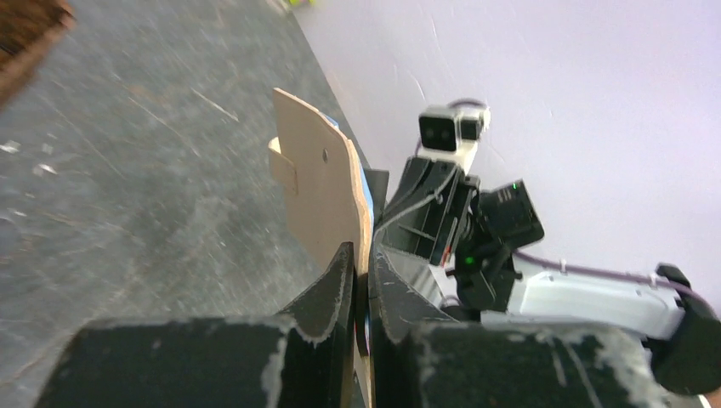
How far into the scene is the spot at 671,375, counting from the camera?
Somewhere near 40.1 centimetres.
Looking at this photo, is the spot at 644,181 or the spot at 304,48 farther from where the picture was taken?
Looks like the spot at 304,48.
Determine whether the spot at 249,103 is positioned farther from the camera than the spot at 444,297.
No.
Find out if the spot at 563,238 is farther than 30 centimetres from the camera
Yes.
